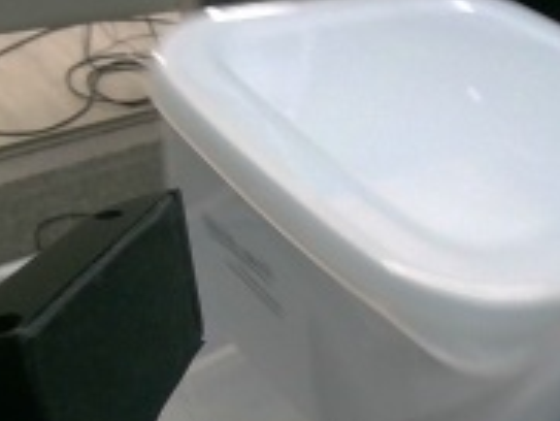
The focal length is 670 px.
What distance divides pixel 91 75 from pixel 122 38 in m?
0.23

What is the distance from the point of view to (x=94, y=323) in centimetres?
8.1

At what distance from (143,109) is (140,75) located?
0.574 ft

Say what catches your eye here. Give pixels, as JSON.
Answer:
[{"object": "tub", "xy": [437, 168]}]

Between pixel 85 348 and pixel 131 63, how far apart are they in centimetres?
213.1

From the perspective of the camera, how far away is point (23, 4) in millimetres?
1651

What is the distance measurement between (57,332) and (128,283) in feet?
0.05

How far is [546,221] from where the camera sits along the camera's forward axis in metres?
0.16

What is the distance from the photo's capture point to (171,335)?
100 mm

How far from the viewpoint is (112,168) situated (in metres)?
1.79

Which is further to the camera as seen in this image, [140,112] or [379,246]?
[140,112]

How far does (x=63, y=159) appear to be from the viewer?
178.1cm

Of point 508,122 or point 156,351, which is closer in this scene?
point 156,351

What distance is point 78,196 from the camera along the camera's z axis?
5.551ft

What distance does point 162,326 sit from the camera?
97mm

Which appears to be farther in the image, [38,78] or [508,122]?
[38,78]

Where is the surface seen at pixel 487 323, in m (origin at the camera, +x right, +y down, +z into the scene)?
(0.039, 0.021, 0.122)

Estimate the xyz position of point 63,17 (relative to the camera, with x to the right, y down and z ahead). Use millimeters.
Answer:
(-482, -445, 1719)
